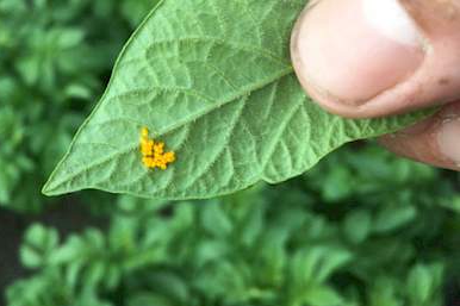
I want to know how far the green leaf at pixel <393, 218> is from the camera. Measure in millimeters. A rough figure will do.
Around 1037 millimeters.

